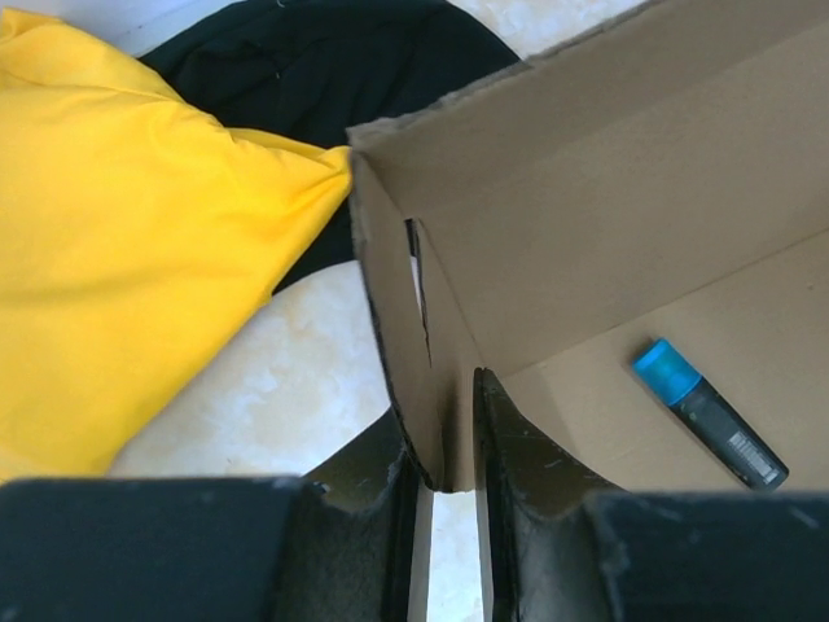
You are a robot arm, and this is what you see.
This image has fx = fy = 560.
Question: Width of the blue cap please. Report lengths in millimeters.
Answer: around 32 millimetres

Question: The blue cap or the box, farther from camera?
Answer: the blue cap

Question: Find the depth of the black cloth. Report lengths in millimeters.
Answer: around 358 millimetres

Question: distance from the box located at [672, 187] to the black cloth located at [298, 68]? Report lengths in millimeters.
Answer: around 278 millimetres

